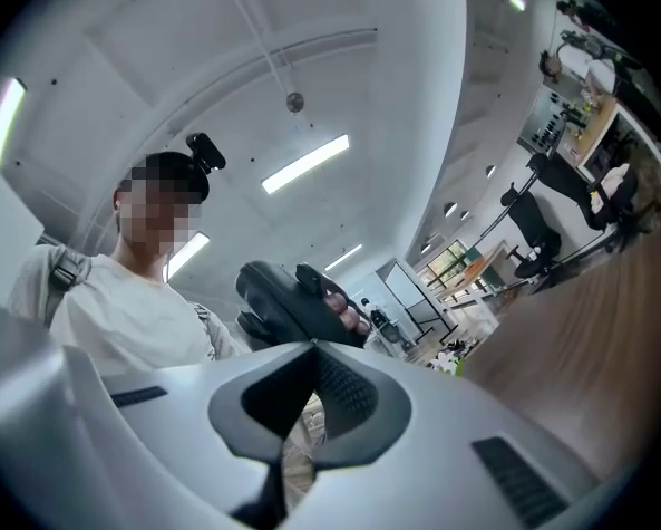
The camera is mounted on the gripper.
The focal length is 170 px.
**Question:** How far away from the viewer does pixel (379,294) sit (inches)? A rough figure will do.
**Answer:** About 202 inches

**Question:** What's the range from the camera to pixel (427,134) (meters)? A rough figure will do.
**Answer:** About 1.90 meters

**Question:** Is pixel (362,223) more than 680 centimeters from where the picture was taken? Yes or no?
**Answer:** No

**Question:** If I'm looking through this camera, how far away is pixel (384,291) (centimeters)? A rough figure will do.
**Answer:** About 511 centimeters

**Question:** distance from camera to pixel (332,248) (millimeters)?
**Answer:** About 5535 millimeters

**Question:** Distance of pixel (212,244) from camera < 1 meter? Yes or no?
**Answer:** No

